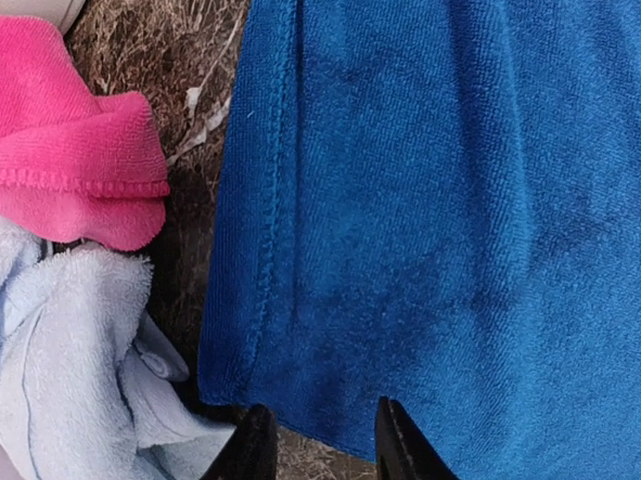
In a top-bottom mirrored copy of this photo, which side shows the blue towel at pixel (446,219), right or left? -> Right
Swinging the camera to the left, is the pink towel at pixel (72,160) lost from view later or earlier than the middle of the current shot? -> Later
